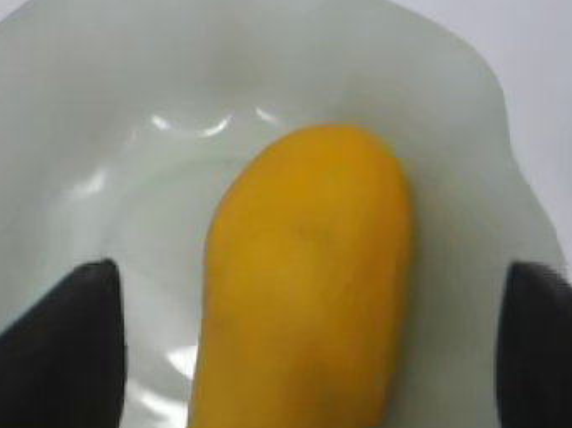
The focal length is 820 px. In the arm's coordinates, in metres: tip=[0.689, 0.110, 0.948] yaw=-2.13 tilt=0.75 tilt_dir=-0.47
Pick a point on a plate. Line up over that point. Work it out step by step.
Plate: pixel (4, 113)
Where the gripper would land: (332, 384)
Gap right in the image ~ -0.111 m
Gap up in the image ~ 0.087 m
Image right, in the arm's axes = (cos(yaw), sin(yaw)) = (cos(-2.13), sin(-2.13)) = (-0.531, -0.848)
Image up, in the arm's axes = (-sin(yaw), cos(yaw)) = (0.848, -0.531)
Move = gap right * image right + gap up * image up = -0.111 * (-0.531, -0.848) + 0.087 * (0.848, -0.531) = (0.133, 0.048) m
Goal = tip + move = (0.689, 0.110) + (0.133, 0.048) = (0.822, 0.158) m
Length of the move = sqrt(0.133**2 + 0.048**2) = 0.141 m
Already lined up (within 0.02 m)? 0.141 >= 0.02, so no
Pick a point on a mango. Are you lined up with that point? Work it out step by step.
Mango: pixel (304, 297)
Where the gripper would land: (332, 384)
Gap right in the image ~ -0.008 m
Gap up in the image ~ 0.024 m
Image right, in the arm's axes = (cos(yaw), sin(yaw)) = (cos(-2.13), sin(-2.13)) = (-0.531, -0.848)
Image up, in the arm's axes = (-sin(yaw), cos(yaw)) = (0.848, -0.531)
Move = gap right * image right + gap up * image up = -0.008 * (-0.531, -0.848) + 0.024 * (0.848, -0.531) = (0.025, -0.006) m
Goal = tip + move = (0.689, 0.110) + (0.025, -0.006) = (0.714, 0.104) m
Length of the move = sqrt(0.025**2 + (-0.006)**2) = 0.026 m
Lined up (within 0.02 m)? 0.026 >= 0.02, so no
